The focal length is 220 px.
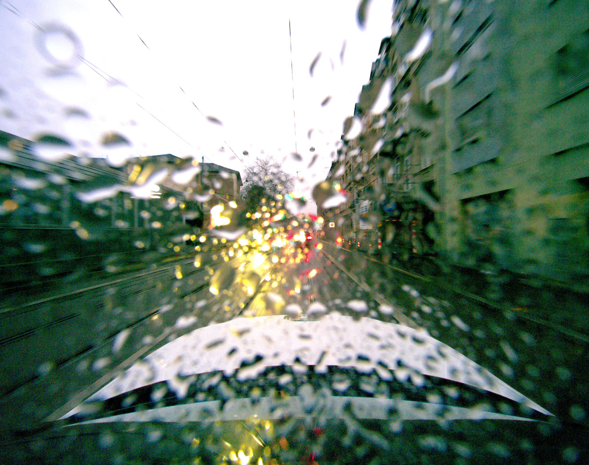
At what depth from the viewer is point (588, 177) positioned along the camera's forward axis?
18.3 ft

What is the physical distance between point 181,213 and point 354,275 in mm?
22211

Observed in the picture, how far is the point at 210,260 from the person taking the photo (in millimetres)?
12268

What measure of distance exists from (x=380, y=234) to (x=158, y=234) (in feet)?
62.9

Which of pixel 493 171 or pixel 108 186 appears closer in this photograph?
pixel 493 171

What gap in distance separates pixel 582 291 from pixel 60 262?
20476 mm

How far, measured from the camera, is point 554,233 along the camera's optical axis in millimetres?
6044

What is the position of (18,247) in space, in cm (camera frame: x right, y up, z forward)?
(-1297, -75, 1021)

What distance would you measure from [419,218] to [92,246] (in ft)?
66.1

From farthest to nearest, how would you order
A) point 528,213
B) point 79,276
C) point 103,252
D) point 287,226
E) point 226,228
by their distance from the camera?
point 226,228 > point 287,226 > point 103,252 > point 79,276 > point 528,213

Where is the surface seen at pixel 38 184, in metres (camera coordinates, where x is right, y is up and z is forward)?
(-12.92, 2.31, 10.94)

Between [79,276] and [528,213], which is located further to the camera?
[79,276]

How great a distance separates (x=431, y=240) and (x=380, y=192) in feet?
14.8

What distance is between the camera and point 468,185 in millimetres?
9057

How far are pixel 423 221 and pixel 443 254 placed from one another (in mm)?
2968

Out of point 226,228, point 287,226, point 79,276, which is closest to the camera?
point 79,276

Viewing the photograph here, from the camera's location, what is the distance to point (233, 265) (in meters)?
10.3

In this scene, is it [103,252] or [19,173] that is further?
[103,252]

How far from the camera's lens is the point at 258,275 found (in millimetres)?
7699

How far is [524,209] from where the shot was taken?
682 cm

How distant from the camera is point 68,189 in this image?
12390 millimetres

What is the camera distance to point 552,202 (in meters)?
6.16

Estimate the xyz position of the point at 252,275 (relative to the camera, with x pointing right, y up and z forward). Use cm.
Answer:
(-164, -153, 775)
